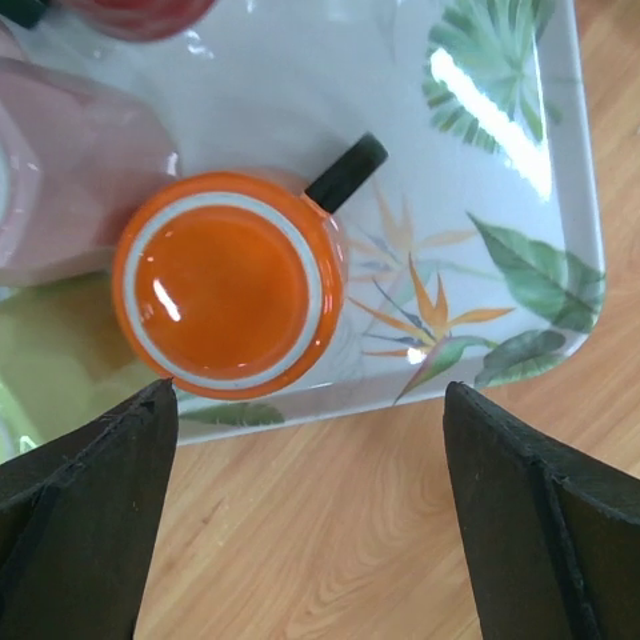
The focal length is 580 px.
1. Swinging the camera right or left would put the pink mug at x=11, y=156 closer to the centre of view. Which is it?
Left.
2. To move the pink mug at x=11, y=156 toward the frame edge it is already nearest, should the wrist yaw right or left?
Right.
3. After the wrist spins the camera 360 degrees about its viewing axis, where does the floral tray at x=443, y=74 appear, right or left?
Right.
